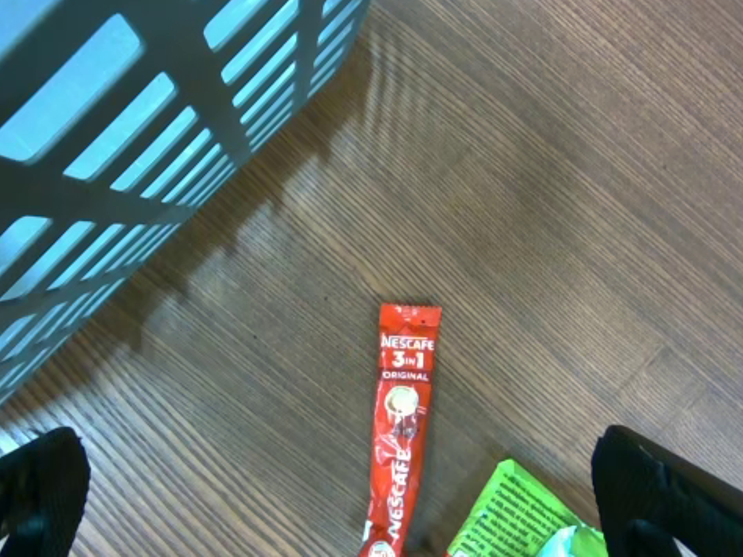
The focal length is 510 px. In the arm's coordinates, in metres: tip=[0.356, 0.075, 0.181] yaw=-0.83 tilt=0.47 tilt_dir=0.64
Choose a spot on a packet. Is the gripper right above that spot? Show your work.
Packet: pixel (409, 322)
Where the gripper would land: (325, 337)
Offset right in the image ≈ 0.048 m
Offset up in the image ≈ 0.009 m
Image right, in the arm's axes = (cos(yaw), sin(yaw)) = (cos(-0.83), sin(-0.83)) = (0.675, -0.738)
Image up, in the arm's axes = (-sin(yaw), cos(yaw)) = (0.738, 0.675)
Move = offset right * image right + offset up * image up = 0.048 * (0.675, -0.738) + 0.009 * (0.738, 0.675) = (0.039, -0.029) m
Goal = tip + move = (0.356, 0.075) + (0.039, -0.029) = (0.395, 0.046) m
Length of the move = sqrt(0.039^2 + (-0.029)^2) = 0.049 m
Lined up (within 0.02 m)? 0.049 >= 0.02, so no
